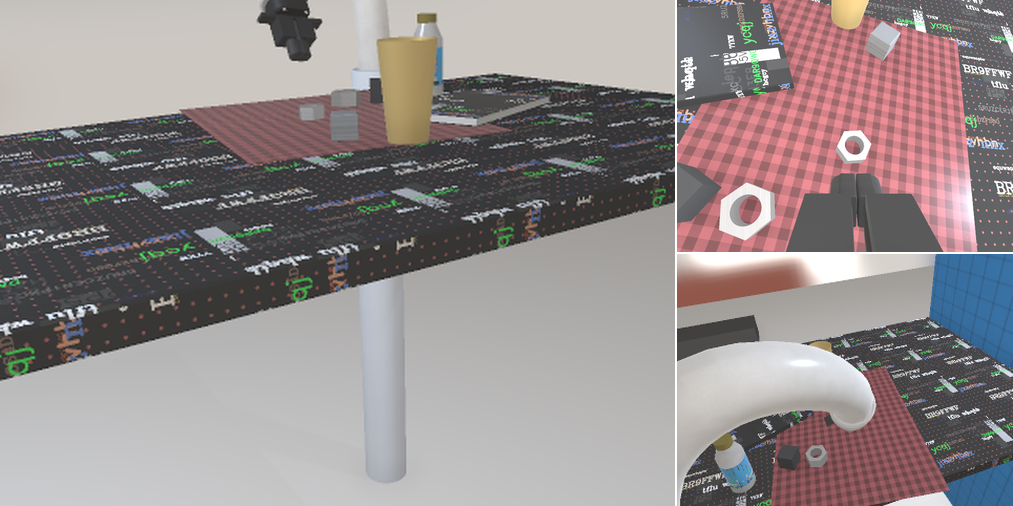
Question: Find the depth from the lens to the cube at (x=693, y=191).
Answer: 14.1 cm.

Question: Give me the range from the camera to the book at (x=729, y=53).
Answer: 21.8 cm.

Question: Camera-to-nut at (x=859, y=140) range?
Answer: 20.3 cm.

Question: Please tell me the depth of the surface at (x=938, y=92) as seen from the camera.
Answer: 26.2 cm.

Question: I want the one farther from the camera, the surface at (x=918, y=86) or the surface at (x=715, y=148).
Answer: The surface at (x=918, y=86).

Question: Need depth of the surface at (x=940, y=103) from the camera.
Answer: 25.5 cm.

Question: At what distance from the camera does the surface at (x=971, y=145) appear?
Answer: 23.8 cm.

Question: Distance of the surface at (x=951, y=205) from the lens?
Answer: 20.3 cm.

